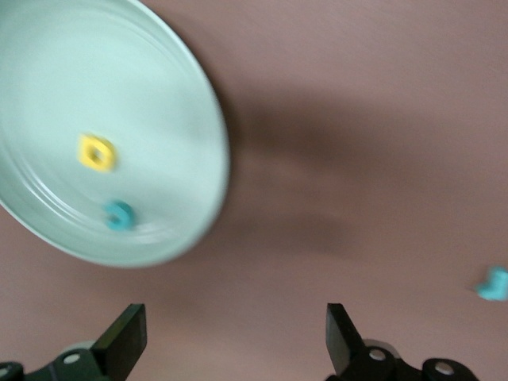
What do the fingertips have to move, sideways, up/down and forward/back, to reach the green plate seen at (92, 67)?
Answer:
Left 10.1 centimeters, up 14.4 centimeters, forward 5.5 centimeters
